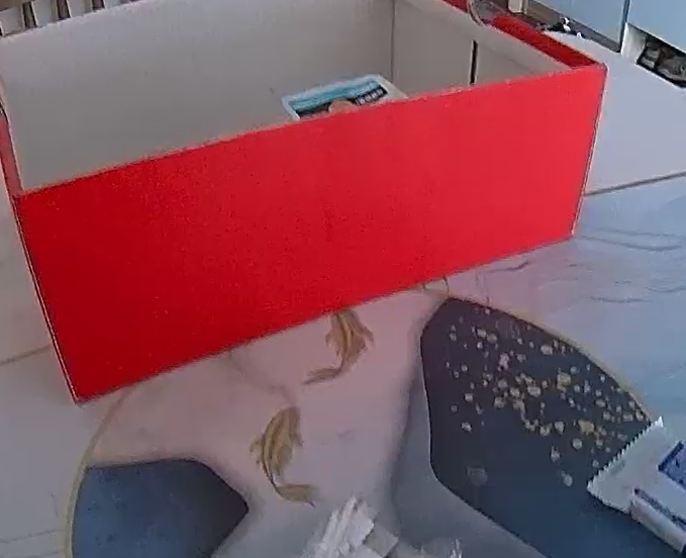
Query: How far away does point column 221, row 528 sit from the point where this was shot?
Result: 26.8 centimetres
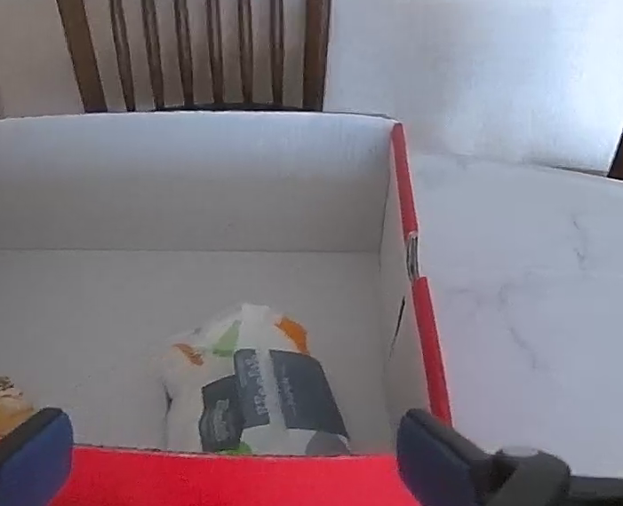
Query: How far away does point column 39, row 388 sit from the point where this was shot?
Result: 35.7 centimetres
